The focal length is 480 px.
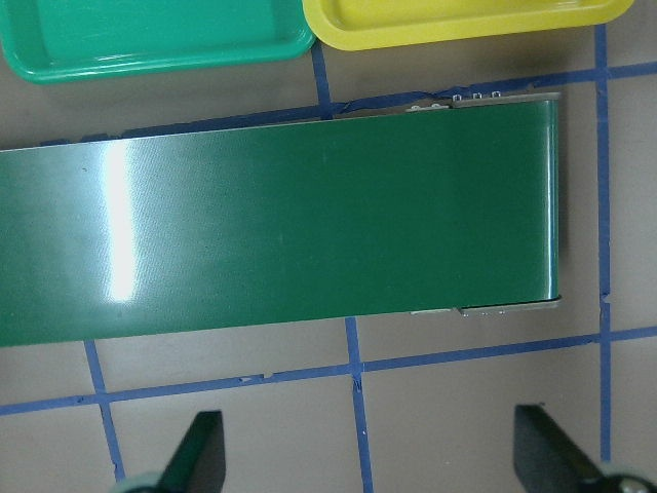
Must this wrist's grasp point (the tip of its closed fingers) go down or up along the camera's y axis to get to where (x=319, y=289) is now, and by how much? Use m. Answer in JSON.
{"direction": "up", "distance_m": 0.025}

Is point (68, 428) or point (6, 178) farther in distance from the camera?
point (68, 428)

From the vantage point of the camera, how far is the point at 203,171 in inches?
13.84

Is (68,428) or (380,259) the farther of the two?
(68,428)

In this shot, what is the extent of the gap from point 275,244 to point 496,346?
23.9 cm

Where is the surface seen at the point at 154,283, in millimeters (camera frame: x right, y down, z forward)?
(-135, 29, 367)

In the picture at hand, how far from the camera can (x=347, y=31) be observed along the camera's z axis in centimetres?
37.0

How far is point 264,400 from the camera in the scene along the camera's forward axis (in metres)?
0.46

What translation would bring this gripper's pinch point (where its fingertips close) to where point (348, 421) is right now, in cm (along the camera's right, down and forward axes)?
(0.6, 11.3, 30.6)

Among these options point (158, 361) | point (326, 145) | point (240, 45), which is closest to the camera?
point (326, 145)

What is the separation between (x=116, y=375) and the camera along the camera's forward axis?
0.46 m

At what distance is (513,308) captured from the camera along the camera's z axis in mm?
372

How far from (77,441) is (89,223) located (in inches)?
9.68

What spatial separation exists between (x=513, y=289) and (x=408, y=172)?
0.12 meters

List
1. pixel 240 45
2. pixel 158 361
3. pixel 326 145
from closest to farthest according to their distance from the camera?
pixel 326 145 < pixel 240 45 < pixel 158 361

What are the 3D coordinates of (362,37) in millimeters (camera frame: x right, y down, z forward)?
(25, -162, 370)

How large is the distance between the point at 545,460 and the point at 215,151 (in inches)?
11.54

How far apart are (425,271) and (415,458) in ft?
0.72

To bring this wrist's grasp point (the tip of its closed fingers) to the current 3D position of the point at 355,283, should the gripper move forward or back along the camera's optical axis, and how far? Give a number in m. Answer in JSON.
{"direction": "forward", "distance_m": 0.207}

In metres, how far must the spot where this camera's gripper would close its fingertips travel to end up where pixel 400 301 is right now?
0.21

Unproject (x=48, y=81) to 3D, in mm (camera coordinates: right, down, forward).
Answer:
(-225, -132, 379)

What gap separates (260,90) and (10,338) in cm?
28.1

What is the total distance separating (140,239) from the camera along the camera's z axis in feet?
1.19

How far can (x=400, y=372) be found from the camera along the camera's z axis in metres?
0.46

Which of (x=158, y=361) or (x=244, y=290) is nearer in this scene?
(x=244, y=290)

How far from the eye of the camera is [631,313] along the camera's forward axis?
0.45m

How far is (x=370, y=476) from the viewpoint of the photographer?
47.8 centimetres
